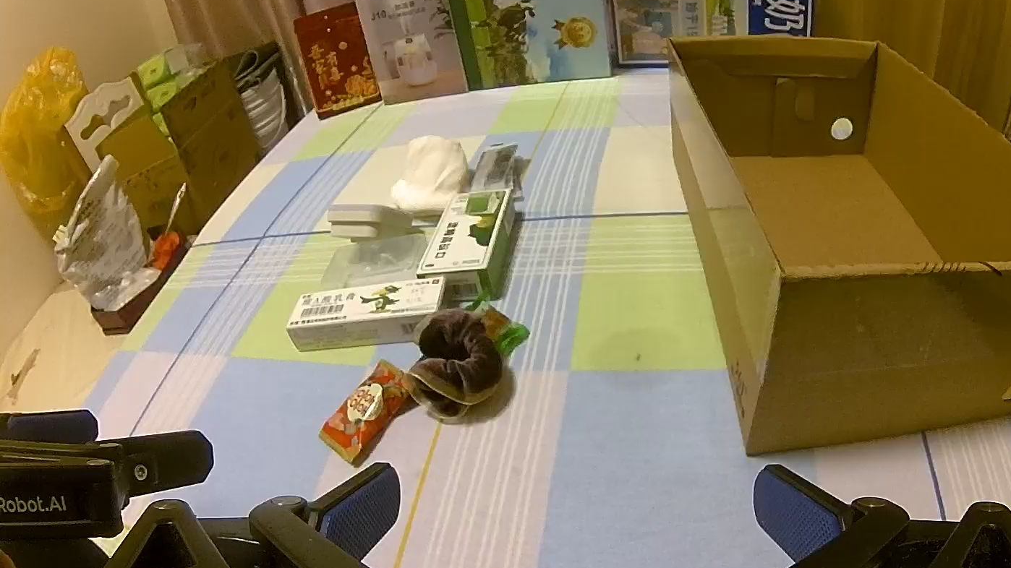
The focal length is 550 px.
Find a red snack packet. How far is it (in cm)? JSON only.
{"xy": [380, 398], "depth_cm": 32.3}
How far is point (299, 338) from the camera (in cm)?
37.6
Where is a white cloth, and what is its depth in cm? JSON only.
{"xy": [435, 173], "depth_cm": 48.3}
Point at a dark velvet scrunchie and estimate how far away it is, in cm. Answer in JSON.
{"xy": [455, 372], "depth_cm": 31.0}
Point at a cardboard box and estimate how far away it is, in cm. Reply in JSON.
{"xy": [902, 277], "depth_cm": 19.0}
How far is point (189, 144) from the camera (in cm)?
102.1
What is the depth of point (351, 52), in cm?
66.3
